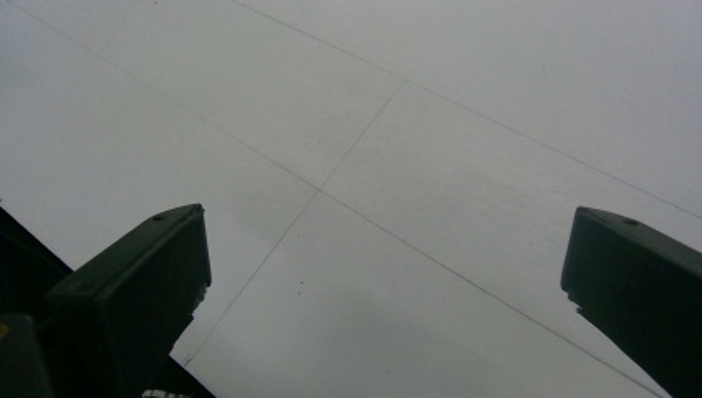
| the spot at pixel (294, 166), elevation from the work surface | 0.0cm |
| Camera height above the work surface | 18.3cm |
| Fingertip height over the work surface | 7.7cm |
